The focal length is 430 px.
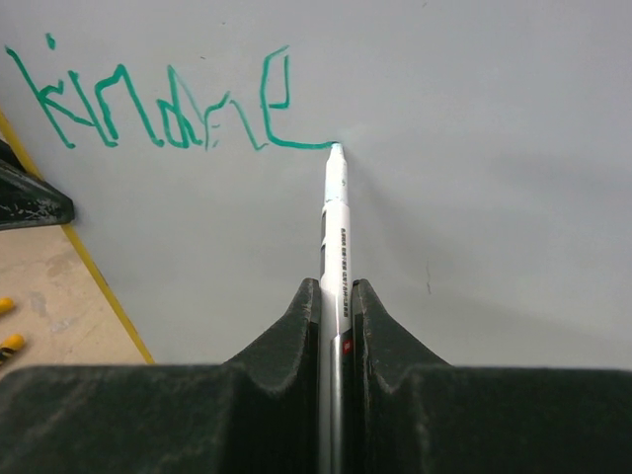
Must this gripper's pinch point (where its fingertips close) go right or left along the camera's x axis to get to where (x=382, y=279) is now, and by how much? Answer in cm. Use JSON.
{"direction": "right", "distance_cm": 2.5}

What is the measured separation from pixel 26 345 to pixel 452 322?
1.257 feet

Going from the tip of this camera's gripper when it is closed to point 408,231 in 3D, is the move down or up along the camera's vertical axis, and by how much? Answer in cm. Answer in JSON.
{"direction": "up", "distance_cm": 3.1}

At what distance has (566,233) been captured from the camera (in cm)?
16.8

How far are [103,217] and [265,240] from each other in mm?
87

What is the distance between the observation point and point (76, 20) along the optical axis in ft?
0.530

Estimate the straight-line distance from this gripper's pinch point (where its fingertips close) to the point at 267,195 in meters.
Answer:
0.071

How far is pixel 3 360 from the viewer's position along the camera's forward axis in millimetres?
388

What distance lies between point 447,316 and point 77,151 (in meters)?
0.194

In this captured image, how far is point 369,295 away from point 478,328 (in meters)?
0.112

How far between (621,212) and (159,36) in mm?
185

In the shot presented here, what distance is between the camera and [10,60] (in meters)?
0.179

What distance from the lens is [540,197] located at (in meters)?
0.161

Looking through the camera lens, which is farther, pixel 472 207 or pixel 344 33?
pixel 472 207

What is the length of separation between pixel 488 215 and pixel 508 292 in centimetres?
4.7

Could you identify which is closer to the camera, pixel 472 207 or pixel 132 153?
pixel 472 207

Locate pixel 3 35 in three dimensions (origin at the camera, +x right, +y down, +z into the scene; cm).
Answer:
(-12.0, -7.8, 17.3)

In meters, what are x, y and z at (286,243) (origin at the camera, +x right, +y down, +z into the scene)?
(-0.014, 0.003, 0.209)

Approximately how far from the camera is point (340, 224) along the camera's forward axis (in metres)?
0.145

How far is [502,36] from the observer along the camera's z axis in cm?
13.0

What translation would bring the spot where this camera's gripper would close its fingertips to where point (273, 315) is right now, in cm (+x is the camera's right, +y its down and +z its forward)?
(-3.2, 1.7, 10.0)

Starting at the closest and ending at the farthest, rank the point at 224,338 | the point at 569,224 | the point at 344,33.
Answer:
the point at 344,33, the point at 569,224, the point at 224,338

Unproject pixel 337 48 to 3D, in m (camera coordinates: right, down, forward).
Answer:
(0.007, -0.064, 0.146)

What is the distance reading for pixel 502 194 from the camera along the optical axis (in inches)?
6.45

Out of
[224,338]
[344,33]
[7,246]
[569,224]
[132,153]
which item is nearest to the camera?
[344,33]

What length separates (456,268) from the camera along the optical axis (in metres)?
0.194

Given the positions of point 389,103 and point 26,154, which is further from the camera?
point 26,154
